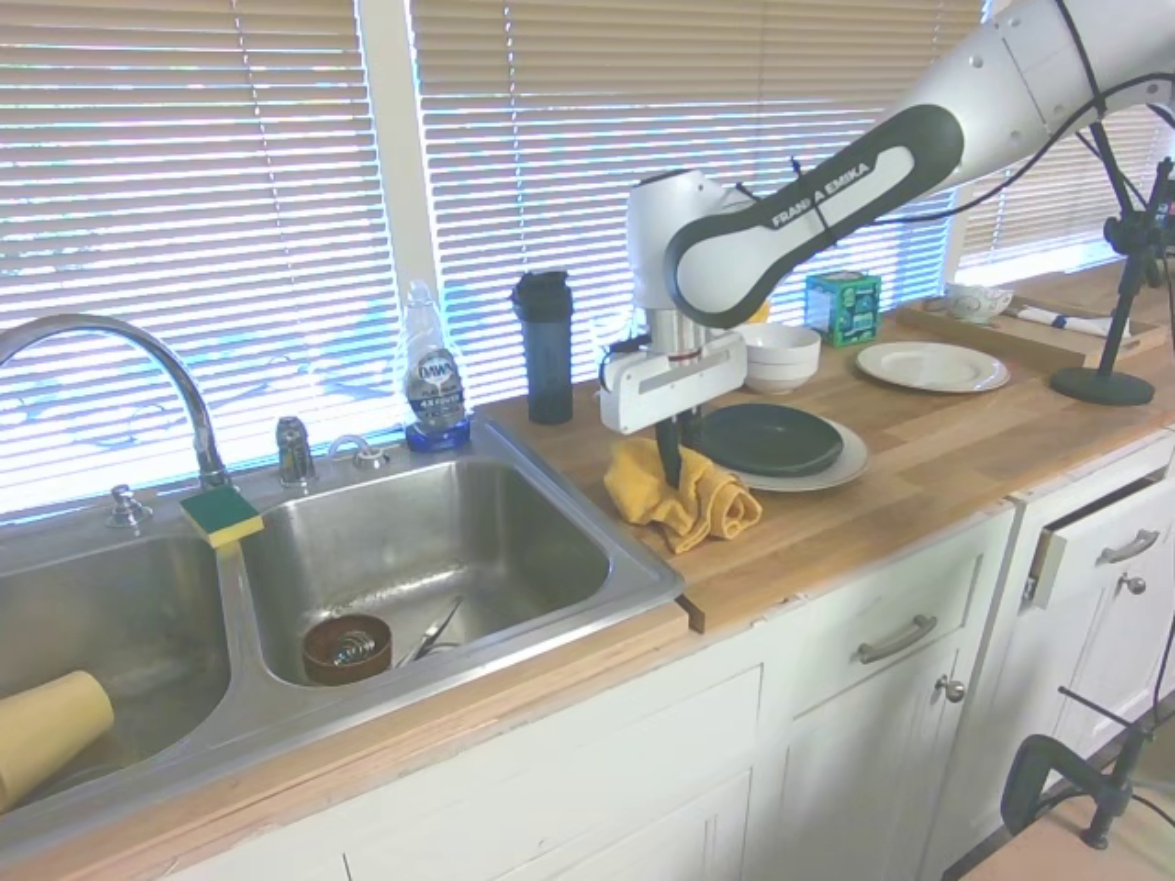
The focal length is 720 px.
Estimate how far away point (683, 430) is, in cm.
85.5
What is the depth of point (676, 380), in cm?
81.2
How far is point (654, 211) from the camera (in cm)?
72.4
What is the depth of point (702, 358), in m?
0.831
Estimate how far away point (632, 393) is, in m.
0.778
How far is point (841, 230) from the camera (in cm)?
59.3
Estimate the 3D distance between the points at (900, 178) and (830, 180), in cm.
5.2
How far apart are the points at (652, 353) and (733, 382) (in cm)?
13.8
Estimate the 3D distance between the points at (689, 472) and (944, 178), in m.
0.423
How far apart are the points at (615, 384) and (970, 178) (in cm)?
36.6
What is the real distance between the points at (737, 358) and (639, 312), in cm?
15.3
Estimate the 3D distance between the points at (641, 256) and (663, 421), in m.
0.190
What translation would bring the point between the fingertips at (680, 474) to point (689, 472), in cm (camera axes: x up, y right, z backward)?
0.3, 1.0, 0.7
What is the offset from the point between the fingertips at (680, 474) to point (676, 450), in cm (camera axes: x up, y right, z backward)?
3.0, -0.8, 3.1
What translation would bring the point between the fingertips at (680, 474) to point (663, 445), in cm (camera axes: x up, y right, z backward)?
3.6, -2.3, 2.4
